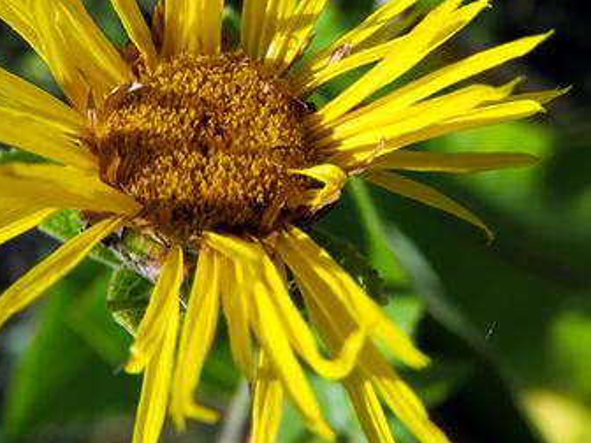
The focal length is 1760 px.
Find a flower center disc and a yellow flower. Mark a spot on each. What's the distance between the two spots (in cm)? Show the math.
Flower center disc: pixel (204, 145), depth ≈ 18.5 cm
Yellow flower: pixel (201, 148), depth ≈ 18.5 cm
Gap in the image plane ≈ 0.1 cm
Depth gap = 18.5 - 18.5 = 0.0 cm
Straight-line distance = √(gap in the image plane² + depth gap²) = √(0.1² + 0.0²) = 0.1 cm
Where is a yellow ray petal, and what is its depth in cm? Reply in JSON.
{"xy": [155, 382], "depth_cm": 16.4}
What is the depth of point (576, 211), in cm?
27.0
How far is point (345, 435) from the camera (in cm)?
24.5
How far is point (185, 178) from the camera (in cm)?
18.2
